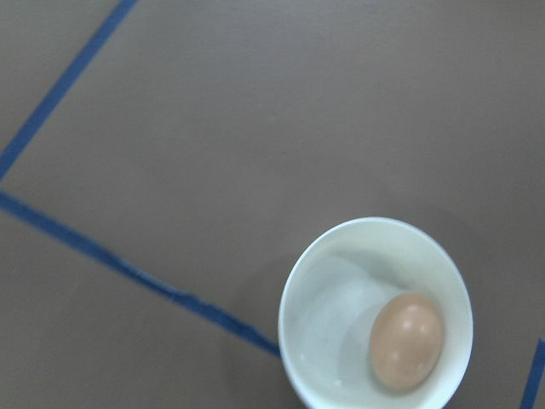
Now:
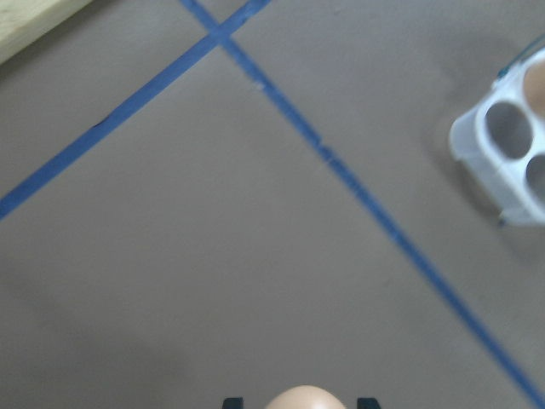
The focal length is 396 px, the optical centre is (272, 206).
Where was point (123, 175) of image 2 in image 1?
out of view
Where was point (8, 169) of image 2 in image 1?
out of view
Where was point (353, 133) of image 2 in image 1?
out of view
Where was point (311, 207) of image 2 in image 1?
out of view
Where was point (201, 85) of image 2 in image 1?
out of view
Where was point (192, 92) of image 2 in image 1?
out of view
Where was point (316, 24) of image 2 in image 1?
out of view
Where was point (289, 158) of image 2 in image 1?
out of view
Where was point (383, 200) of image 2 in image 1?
out of view
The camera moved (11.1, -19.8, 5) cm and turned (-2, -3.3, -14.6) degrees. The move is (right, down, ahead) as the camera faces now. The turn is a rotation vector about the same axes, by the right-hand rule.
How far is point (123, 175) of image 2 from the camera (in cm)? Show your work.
Match in image 1: out of view, so can't triangulate
Depth: about 24.8 cm
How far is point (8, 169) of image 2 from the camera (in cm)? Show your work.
Match in image 1: out of view, so can't triangulate
Depth: about 23.7 cm
